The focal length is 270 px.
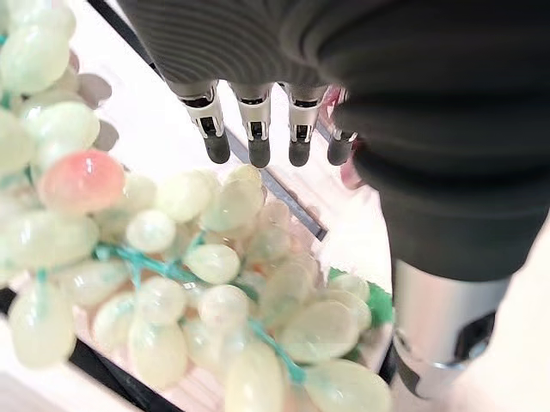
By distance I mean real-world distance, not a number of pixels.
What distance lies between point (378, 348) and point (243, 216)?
0.096 metres

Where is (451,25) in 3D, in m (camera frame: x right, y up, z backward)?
(0.024, 0.028, -0.038)

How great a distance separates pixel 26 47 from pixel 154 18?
11.8 centimetres

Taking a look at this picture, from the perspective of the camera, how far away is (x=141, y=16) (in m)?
0.062

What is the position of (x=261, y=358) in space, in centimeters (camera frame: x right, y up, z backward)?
(-0.8, -6.0, -11.9)

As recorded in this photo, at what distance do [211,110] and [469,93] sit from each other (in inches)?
4.30

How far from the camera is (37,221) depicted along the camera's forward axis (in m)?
0.112

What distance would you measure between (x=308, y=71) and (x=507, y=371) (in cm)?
17.4

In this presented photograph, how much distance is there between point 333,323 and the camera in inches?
4.78

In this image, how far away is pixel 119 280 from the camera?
12.0cm

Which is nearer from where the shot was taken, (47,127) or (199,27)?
(199,27)

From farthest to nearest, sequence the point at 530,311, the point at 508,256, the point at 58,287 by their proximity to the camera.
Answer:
1. the point at 530,311
2. the point at 58,287
3. the point at 508,256

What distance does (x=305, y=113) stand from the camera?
142 millimetres

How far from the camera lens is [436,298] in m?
0.069

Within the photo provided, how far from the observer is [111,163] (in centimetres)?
12.6

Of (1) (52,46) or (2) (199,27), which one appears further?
(1) (52,46)

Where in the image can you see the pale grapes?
[214,283]

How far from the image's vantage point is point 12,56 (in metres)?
0.126
